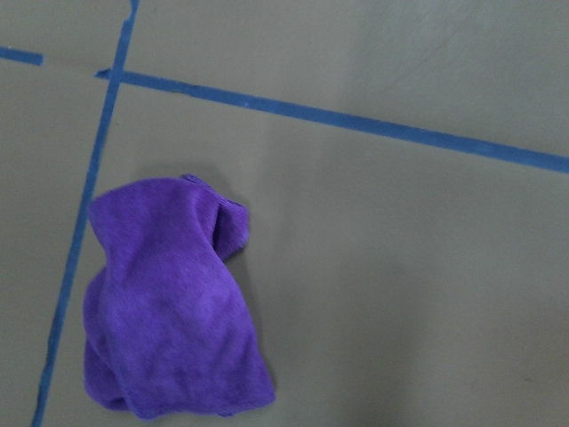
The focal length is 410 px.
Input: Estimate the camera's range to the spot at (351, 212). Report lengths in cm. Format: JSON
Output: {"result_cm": 28.7}
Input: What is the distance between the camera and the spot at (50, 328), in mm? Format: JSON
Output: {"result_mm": 334}
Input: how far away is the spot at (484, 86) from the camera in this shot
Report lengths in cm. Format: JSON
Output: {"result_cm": 27.2}
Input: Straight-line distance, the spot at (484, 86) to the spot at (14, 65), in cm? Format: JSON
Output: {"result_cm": 37.3}
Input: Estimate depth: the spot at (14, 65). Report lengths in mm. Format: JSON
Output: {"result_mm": 349}
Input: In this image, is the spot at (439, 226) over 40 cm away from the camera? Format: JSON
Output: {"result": false}
